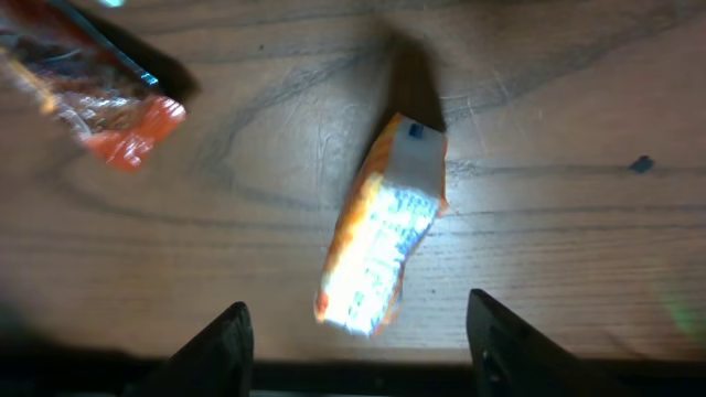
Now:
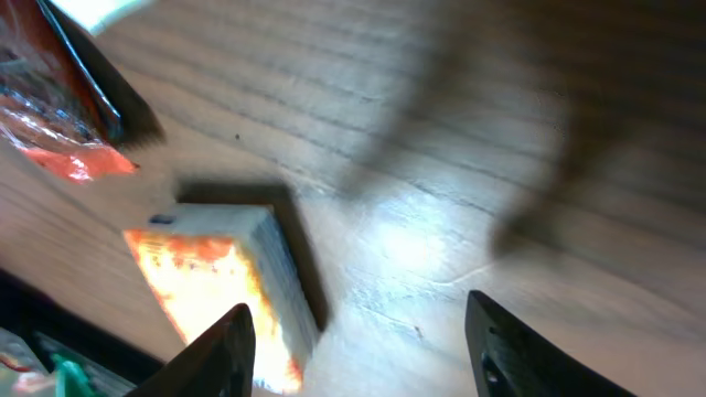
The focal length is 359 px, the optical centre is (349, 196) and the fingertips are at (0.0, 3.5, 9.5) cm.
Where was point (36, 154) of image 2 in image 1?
[100, 143]
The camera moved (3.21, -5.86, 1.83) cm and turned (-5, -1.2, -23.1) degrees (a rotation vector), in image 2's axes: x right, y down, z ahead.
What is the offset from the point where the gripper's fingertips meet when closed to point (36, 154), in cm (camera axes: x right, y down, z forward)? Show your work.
Same point in image 1: (100, 143)
Lens distortion: small
Without the rotation = (100, 143) rotated by (5, 1.2, 23.1) degrees = (151, 18)
Disparity in y = 18 - 154 = -136 px
Pixels from centre = 18 - 196 = -178 px
Depth = (focal length * move down - pixels from centre * move ahead) / disparity = (359 * (-5.86) - (-178) * 1.83) / (-136) = (-2103.74 - (-325.74)) / (-136) = -1778 / (-136) = 13.1 cm
Right of the camera ~ -11.6 cm
Down from the camera ~ -1.5 cm
From the fingertips = (right, down, depth) - fingertips = (-11.6, -1.5, 13.1) - (0.0, 3.5, 9.5) = (-11.6, -5.0, 3.6) cm
Between the fingers? no
